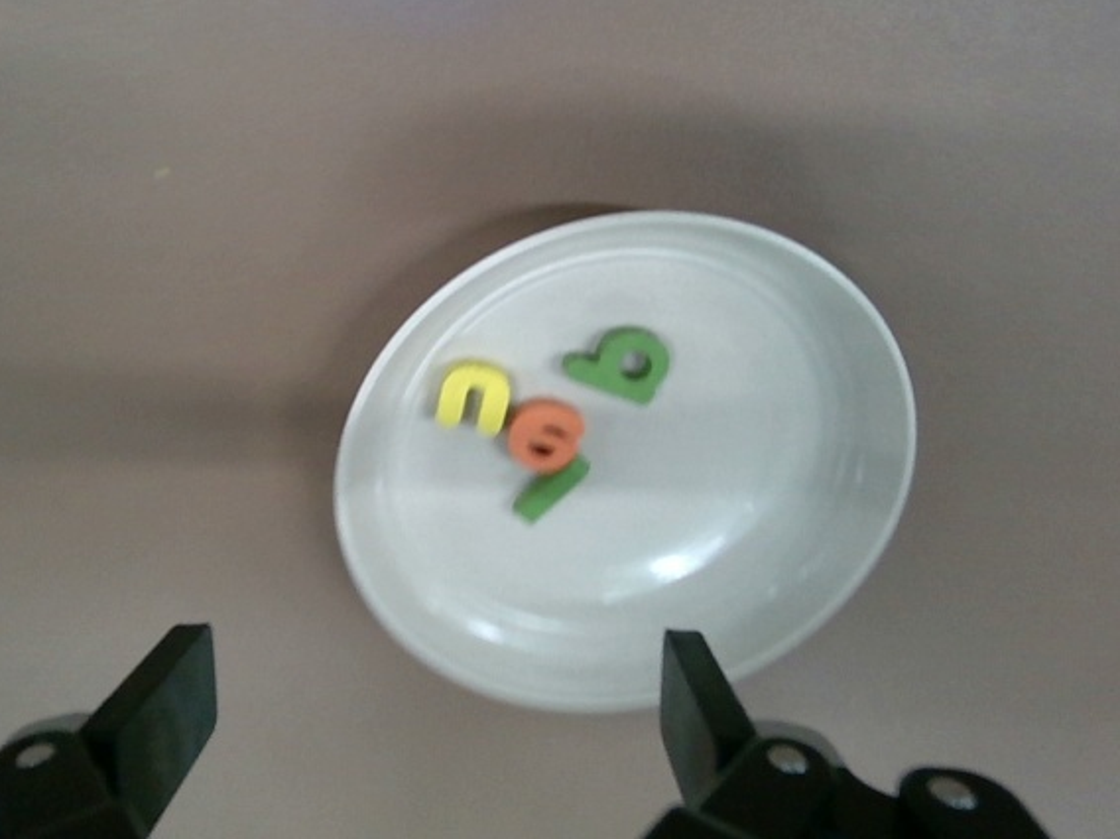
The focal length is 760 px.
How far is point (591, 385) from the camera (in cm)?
26.1
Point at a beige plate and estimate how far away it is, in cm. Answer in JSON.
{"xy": [786, 546], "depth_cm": 29.3}
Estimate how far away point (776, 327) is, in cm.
25.4
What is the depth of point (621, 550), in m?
0.297
